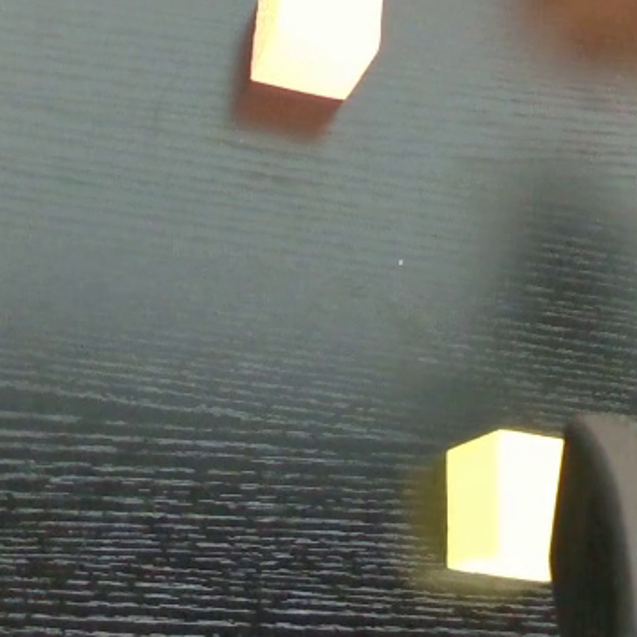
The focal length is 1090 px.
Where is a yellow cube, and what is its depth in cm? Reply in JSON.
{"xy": [506, 473], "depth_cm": 32.7}
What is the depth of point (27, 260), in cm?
35.4
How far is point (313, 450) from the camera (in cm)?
34.8
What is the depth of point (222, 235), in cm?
37.4
